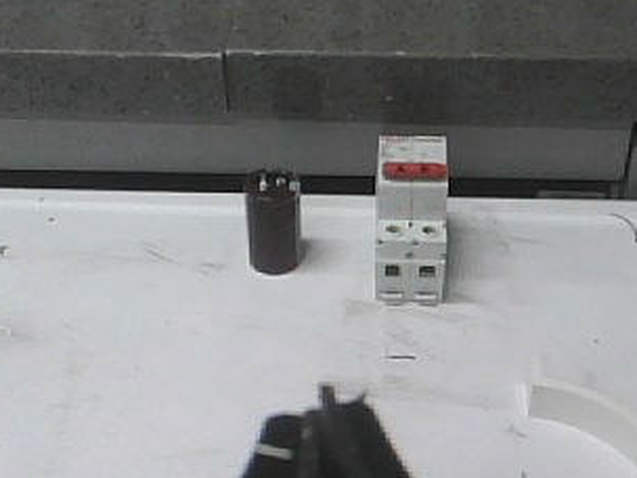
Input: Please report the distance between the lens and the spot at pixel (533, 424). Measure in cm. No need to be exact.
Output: About 47 centimeters from the camera.
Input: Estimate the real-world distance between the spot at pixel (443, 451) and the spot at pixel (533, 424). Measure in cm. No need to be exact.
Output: Roughly 5 centimeters in a straight line.
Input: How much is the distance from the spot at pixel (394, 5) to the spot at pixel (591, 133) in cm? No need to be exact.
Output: Close to 13 centimeters.
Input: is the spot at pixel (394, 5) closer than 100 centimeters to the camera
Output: Yes
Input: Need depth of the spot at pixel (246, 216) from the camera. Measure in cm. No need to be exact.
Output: Approximately 55 centimeters.
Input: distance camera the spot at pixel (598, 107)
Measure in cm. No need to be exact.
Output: 56 centimeters or so.
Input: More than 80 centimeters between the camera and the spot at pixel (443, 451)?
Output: No
